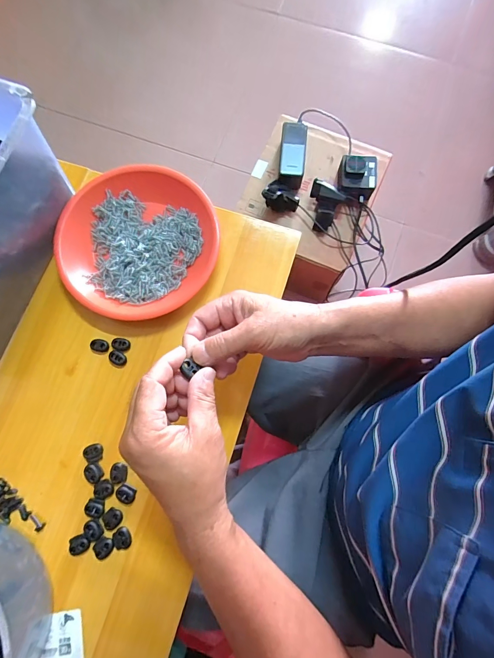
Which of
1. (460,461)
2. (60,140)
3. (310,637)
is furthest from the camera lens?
(60,140)

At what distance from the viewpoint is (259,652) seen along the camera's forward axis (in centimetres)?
24.6

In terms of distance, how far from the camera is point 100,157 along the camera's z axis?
4.089 ft

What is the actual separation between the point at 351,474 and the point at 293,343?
17.0cm

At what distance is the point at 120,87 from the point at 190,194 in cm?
156.2

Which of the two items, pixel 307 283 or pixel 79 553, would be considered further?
pixel 307 283

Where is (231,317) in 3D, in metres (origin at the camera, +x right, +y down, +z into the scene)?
(-0.015, -0.011, 0.319)

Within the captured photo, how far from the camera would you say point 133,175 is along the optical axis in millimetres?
418

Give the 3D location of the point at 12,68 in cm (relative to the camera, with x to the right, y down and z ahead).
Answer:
(-96.0, -106.9, 136.0)

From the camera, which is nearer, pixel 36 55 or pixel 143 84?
pixel 36 55

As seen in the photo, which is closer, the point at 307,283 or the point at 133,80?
the point at 307,283

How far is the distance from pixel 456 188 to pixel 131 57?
1508 millimetres

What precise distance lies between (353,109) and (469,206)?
629 mm

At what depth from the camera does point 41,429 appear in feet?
1.29

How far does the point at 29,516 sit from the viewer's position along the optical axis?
0.37 metres

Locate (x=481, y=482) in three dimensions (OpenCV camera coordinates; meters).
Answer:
(0.156, 0.102, 0.221)

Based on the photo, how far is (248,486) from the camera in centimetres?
48.2

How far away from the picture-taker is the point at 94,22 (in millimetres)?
1326

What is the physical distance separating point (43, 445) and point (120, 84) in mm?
1741

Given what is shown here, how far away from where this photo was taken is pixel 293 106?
58.27 inches

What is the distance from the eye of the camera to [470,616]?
0.19m

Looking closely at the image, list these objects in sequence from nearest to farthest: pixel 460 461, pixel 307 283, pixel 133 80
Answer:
pixel 460 461 → pixel 307 283 → pixel 133 80

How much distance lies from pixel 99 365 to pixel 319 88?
1.44 m
